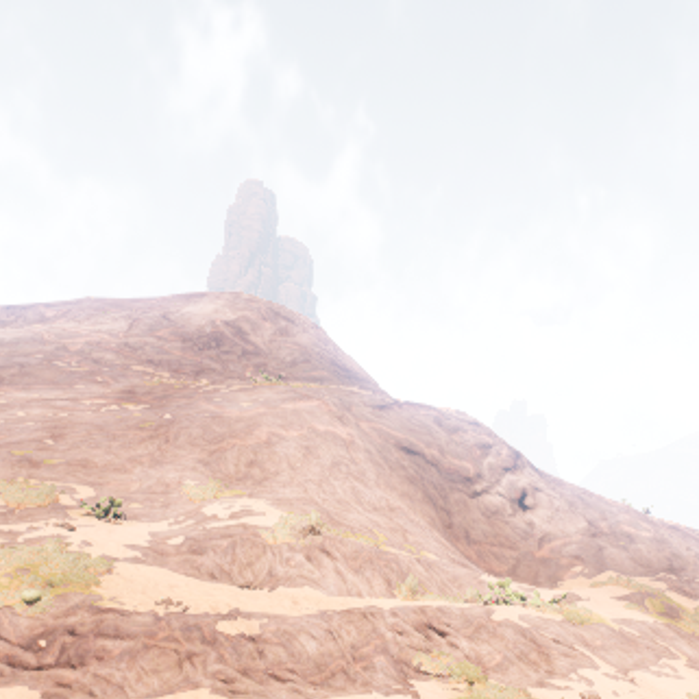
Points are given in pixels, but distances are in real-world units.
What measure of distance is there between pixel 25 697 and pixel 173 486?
9207mm

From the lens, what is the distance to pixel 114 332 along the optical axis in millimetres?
34666

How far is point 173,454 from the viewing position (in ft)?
60.0

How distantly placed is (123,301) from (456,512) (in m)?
29.8

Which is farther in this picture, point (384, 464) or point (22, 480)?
point (384, 464)

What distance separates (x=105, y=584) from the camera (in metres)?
10.3

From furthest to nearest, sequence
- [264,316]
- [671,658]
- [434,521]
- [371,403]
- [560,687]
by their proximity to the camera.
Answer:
[264,316] > [371,403] > [434,521] > [671,658] > [560,687]

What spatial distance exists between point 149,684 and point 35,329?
28.3 meters

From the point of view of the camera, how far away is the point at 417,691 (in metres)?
8.83

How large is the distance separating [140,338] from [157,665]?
2755cm

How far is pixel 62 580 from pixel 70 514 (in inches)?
173

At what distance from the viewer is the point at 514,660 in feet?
33.7

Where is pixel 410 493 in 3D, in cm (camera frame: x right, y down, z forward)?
(187, 446, 2060)

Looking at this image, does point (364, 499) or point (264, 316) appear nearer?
point (364, 499)

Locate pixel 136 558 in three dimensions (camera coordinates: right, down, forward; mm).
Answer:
(-3707, 3719, 12017)

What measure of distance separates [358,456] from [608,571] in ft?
29.2

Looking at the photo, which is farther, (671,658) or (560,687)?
(671,658)

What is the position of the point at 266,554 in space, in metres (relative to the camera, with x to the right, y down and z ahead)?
(-1.56, 3.94, 12.88)

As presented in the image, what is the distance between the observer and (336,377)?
3758cm

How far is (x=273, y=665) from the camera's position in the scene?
28.5 ft

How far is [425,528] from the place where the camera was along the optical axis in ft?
61.6

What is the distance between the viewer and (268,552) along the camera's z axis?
42.4 ft

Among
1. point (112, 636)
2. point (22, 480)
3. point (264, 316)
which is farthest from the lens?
point (264, 316)
